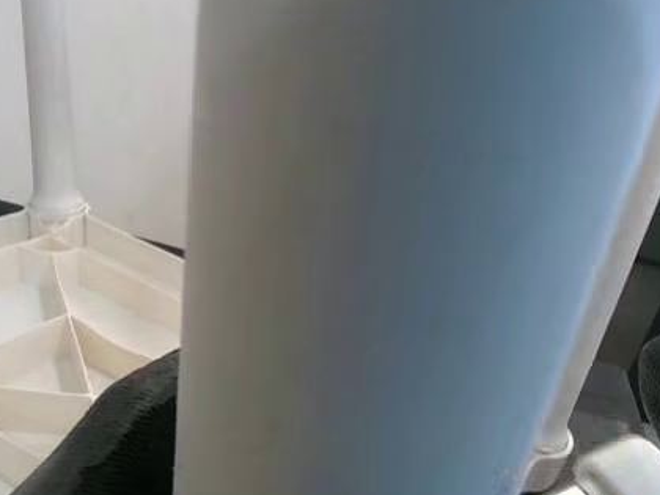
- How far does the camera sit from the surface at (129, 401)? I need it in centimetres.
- 7.1 centimetres
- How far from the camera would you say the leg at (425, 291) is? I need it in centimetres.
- 5.1 centimetres
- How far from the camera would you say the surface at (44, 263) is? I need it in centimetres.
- 52.8 centimetres
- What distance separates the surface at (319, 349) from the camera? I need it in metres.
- 0.054 metres
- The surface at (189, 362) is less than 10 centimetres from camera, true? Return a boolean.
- True
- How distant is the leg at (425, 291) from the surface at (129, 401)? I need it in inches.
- 1.5 inches
